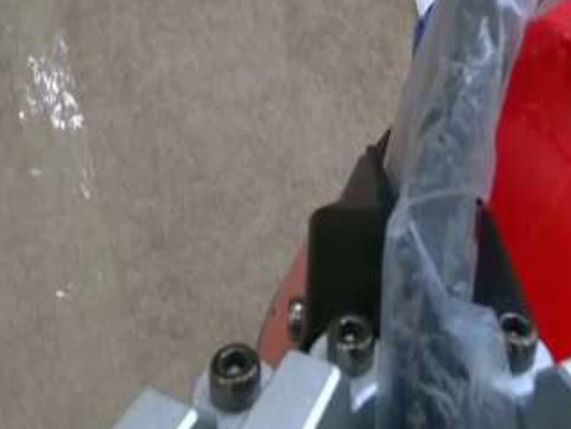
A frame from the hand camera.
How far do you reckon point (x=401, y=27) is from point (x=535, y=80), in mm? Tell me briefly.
The segment joining point (x=401, y=27) and point (x=535, y=80) has a length of 447 millimetres.
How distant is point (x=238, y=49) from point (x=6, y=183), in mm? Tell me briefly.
Point (x=6, y=183) and point (x=238, y=49) are 198 millimetres apart.
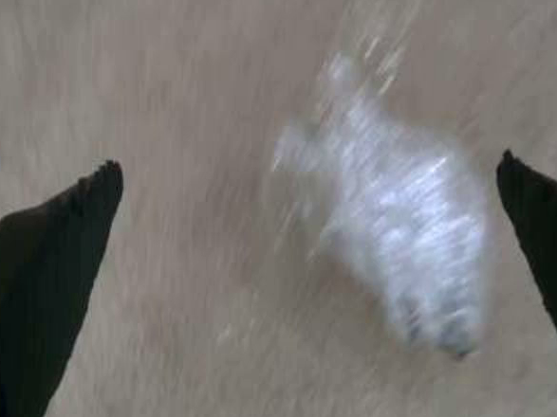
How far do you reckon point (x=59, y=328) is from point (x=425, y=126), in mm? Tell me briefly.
The segment joining point (x=59, y=328) and point (x=425, y=126) has a length of 241 millimetres.
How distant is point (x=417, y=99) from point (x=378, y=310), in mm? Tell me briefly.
Point (x=378, y=310) and point (x=417, y=99) are 101 millimetres apart.
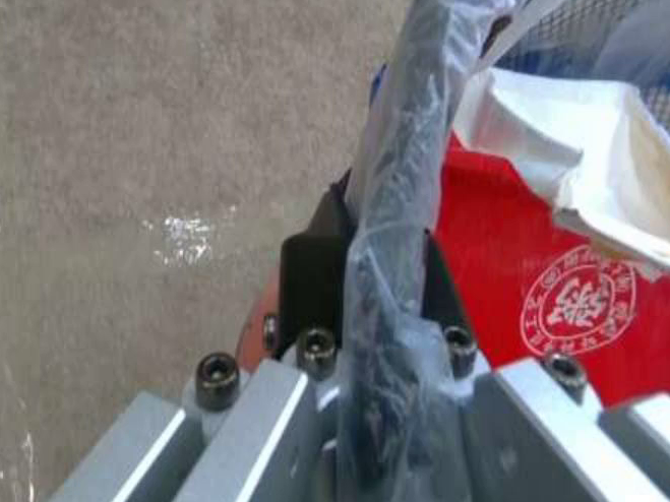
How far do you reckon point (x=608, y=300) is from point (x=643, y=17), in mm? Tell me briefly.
The segment joining point (x=608, y=300) and point (x=643, y=17) has a length of 71 millimetres.
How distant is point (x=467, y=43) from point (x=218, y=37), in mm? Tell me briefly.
Point (x=218, y=37) and point (x=467, y=43) are 535 millimetres apart.
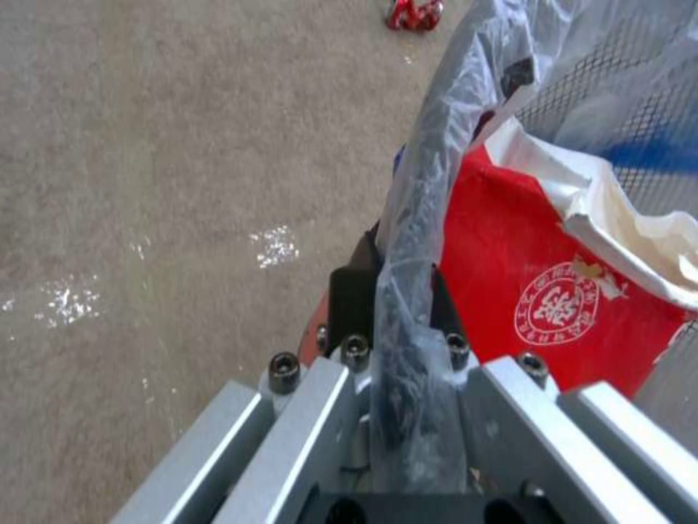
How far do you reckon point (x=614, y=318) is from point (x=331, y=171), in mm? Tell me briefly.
The segment joining point (x=614, y=318) and point (x=331, y=171) has a length of 458 millimetres.
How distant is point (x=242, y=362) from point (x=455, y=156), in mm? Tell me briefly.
Point (x=455, y=156) and point (x=242, y=362) are 366 millimetres apart.
